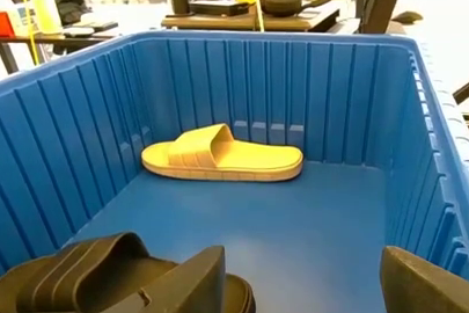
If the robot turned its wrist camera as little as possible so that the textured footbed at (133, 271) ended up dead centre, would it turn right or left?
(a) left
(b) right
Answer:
a
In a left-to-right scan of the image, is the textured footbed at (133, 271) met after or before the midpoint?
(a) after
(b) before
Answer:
b
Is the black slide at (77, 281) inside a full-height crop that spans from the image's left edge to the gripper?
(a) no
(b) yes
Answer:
b
